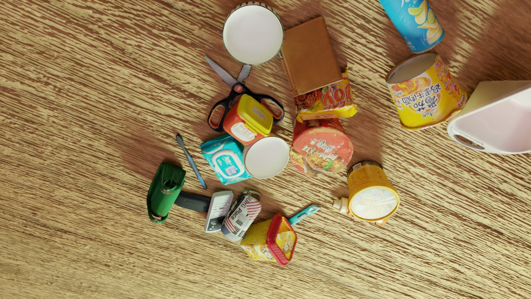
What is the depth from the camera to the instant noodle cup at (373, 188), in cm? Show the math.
Edges: (373, 161), (373, 221)
Real size across the line of sight: about 14.9 cm
Size in the image = 221 - 161 = 60 px
Focal length: about 380 px
Distance = focal length * real size / size in the image = 380 * 14.9 / 60 = 94.4 cm
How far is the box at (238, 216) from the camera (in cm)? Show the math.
Edges: (257, 192), (225, 237)
Real size across the line of sight: about 15.0 cm
Size in the image = sqrt((257 - 225)^2 + (237 - 192)^2) = 55 px
Distance = focal length * real size / size in the image = 380 * 15.0 / 55 = 103.6 cm
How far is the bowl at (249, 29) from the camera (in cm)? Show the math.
Edges: (253, 1), (253, 65)
Real size across the line of sight: about 12.3 cm
Size in the image = 65 - 1 = 64 px
Distance = focal length * real size / size in the image = 380 * 12.3 / 64 = 73.0 cm
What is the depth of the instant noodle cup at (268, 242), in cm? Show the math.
Edges: (240, 241), (296, 241)
Real size across the line of sight: about 15.6 cm
Size in the image = 296 - 240 = 56 px
Distance = focal length * real size / size in the image = 380 * 15.6 / 56 = 105.9 cm
